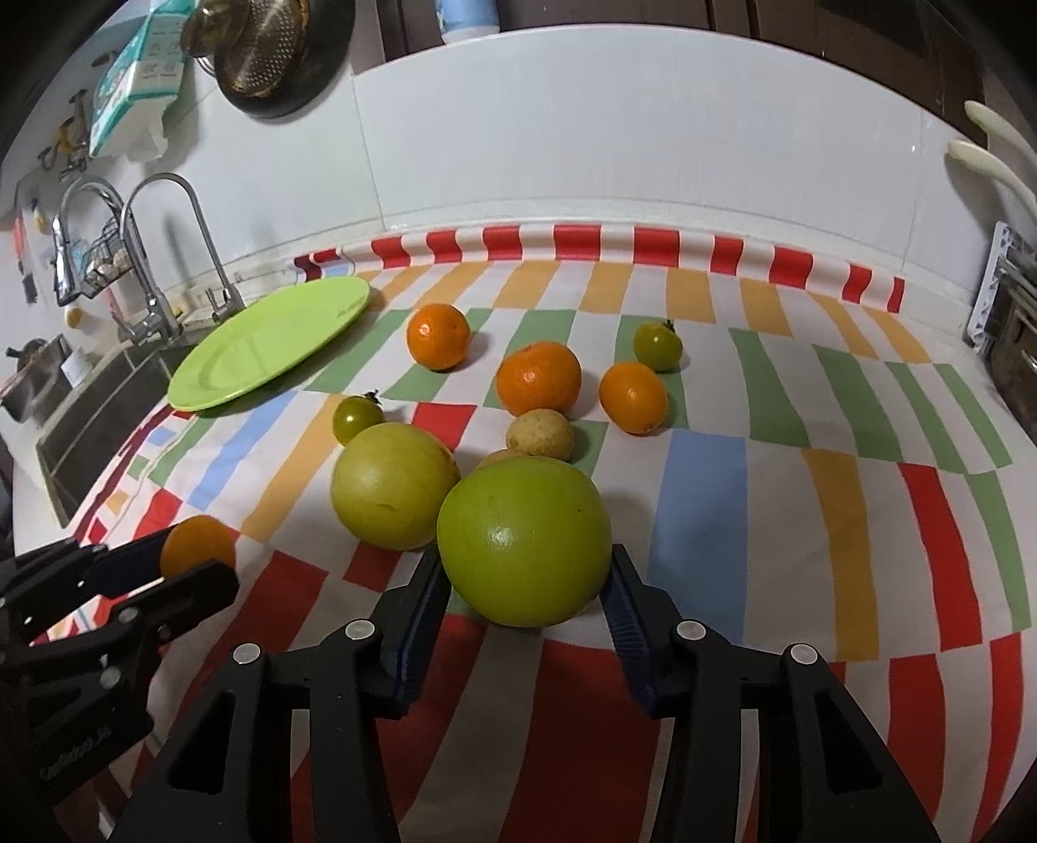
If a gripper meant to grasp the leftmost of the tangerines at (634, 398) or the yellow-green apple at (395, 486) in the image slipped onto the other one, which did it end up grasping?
The tangerines.
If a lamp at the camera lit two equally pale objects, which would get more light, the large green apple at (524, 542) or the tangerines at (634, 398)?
The large green apple.
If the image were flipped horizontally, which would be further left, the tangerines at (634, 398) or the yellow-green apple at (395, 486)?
The tangerines.
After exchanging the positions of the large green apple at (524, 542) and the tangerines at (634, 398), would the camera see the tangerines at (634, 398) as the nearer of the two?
Yes.
